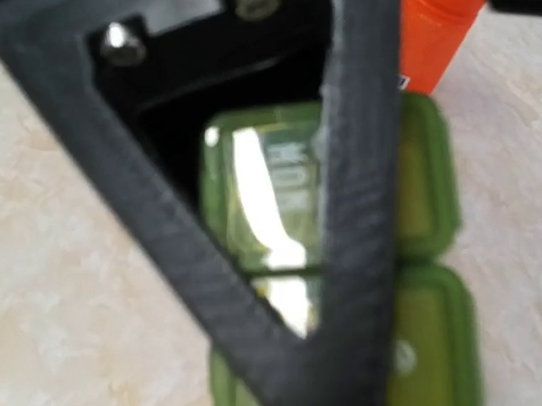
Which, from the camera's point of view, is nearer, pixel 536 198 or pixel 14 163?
pixel 14 163

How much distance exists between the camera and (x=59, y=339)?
24.7 cm

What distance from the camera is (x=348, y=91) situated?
3.03 inches

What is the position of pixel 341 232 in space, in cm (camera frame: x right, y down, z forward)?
(0.9, 0.4, 7.8)

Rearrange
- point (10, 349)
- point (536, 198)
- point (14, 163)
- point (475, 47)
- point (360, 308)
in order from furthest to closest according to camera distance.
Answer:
1. point (475, 47)
2. point (536, 198)
3. point (14, 163)
4. point (10, 349)
5. point (360, 308)

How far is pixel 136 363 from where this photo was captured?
0.251 metres

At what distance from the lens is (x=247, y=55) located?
90mm

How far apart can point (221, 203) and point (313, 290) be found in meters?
0.020

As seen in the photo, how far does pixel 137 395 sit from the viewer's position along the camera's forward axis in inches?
9.53

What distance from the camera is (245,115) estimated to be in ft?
0.311

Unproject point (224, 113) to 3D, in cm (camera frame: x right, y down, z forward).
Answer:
(-0.8, -1.5, 9.6)

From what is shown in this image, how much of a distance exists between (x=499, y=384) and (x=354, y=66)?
26.9 centimetres

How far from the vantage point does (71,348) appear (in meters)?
0.246

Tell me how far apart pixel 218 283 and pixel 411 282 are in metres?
0.029

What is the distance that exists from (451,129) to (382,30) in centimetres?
35.9

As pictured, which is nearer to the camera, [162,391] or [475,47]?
[162,391]

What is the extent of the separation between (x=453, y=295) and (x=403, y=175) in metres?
0.020

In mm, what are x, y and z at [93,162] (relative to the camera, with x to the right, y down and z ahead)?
(-25, -6, 80)

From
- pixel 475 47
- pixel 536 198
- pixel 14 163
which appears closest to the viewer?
pixel 14 163

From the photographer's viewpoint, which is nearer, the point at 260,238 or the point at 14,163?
the point at 260,238

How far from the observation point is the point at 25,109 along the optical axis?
1.053 feet

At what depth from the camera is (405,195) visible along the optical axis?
8.7cm

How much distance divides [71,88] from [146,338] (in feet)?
0.651
